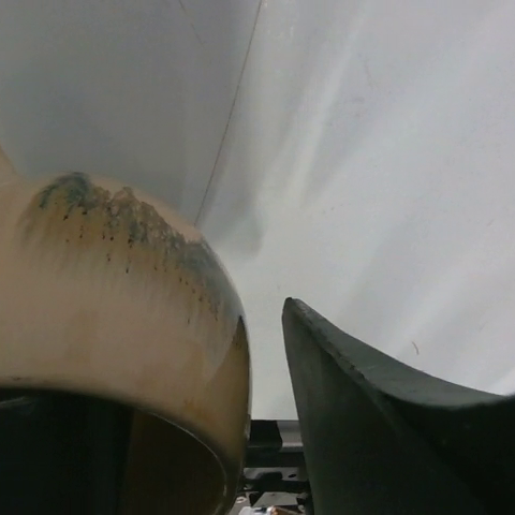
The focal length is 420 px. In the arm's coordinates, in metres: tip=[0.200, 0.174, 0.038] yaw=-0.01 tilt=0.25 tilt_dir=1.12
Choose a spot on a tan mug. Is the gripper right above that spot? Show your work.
Tan mug: at (64, 283)
Spot straight below the gripper: (205, 260)
Gap right in the picture ~ -0.032 m
Gap up in the picture ~ 0.055 m (measured in the arm's xy plane; from this camera angle, the point appears below the landing spot)
Picture right, in the arm's axes = (cos(yaw), sin(yaw)) = (cos(-0.01), sin(-0.01)) = (1.000, -0.010)
Picture up, in the arm's axes = (-sin(yaw), cos(yaw)) = (0.010, 1.000)
Move = gap right * picture right + gap up * picture up = -0.032 * (1.000, -0.010) + 0.055 * (0.010, 1.000) = (-0.031, 0.055) m
New position = tip + move = (0.200, 0.174) + (-0.031, 0.055) = (0.169, 0.229) m
Distance to move = sqrt((-0.031)**2 + 0.055**2) = 0.063 m
Lined up (within 0.02 m)? 0.063 >= 0.02, so no
